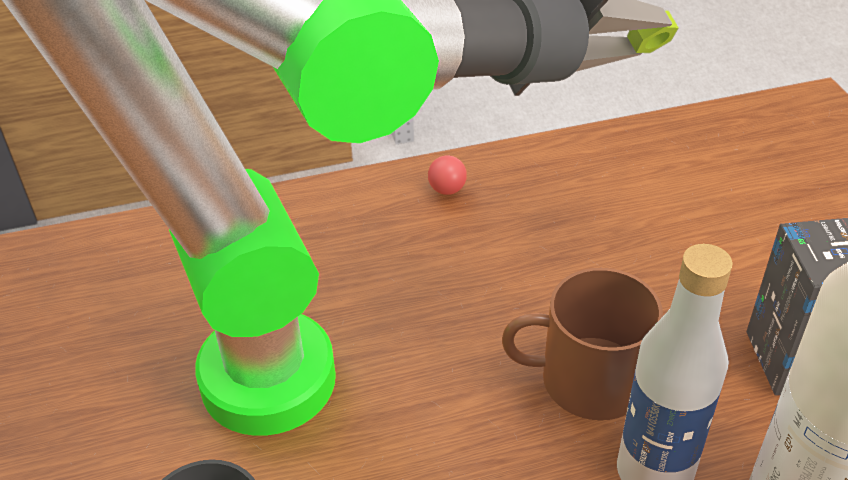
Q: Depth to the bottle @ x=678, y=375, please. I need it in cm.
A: Measured from the camera, the bottle @ x=678, y=375 is 66.0 cm away.
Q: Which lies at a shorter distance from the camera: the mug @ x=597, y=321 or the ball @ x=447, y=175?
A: From the camera's viewpoint, the closer of the mug @ x=597, y=321 and the ball @ x=447, y=175 is the mug.
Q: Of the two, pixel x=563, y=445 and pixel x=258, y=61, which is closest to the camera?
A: Between pixel x=258, y=61 and pixel x=563, y=445, the nearer to the camera turns out to be pixel x=563, y=445.
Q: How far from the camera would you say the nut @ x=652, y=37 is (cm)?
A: The distance between the camera and the nut @ x=652, y=37 comes out to 76.5 cm.
